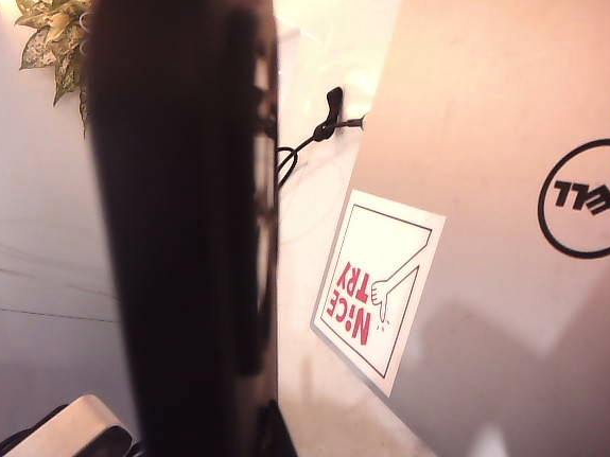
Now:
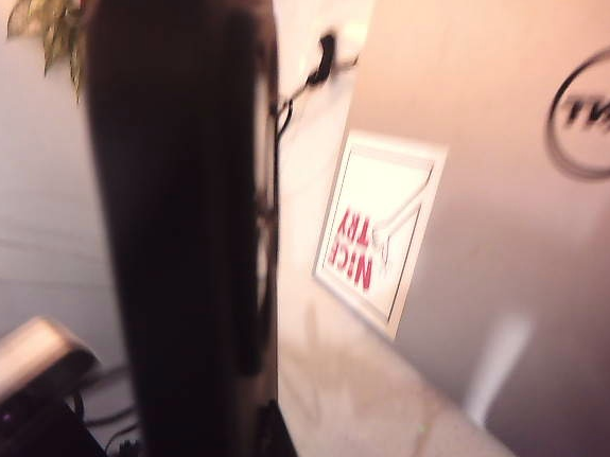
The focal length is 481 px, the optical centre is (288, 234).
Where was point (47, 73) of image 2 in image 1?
[56, 102]
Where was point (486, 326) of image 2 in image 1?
[479, 391]
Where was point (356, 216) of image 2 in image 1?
[357, 270]
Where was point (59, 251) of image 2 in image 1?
[58, 280]
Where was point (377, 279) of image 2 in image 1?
[374, 334]
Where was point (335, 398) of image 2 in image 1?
[328, 450]
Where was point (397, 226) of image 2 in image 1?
[395, 283]
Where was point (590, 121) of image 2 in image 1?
[576, 205]
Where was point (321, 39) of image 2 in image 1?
[329, 93]
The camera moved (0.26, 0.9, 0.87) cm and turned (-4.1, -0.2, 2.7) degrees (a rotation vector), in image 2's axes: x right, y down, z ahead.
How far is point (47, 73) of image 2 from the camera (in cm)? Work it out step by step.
Same point in image 1: (56, 102)
Lens distortion: small
Corrected for the turn = (56, 102) rotated by (4.1, 0.2, -2.7) degrees = (46, 76)
Parallax in y = 76 - 73 = 3 px, too small to triangulate
Depth by eye: about 97.7 cm
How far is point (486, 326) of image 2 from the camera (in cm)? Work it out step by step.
Same point in image 1: (479, 391)
Lens distortion: small
Corrected for the turn = (479, 391) rotated by (4.1, 0.2, -2.7) degrees = (483, 345)
Parallax in y = 345 - 326 = 19 px
Pixels from centre = 345 - 234 = 111 px
Depth = (focal length * move down - pixels from centre * move ahead) / parallax = (481 * 0.9 - 111 * 0.87) / 19 = (432.9 - 96.57) / 19 = 336.33 / 19 = 17.7 cm
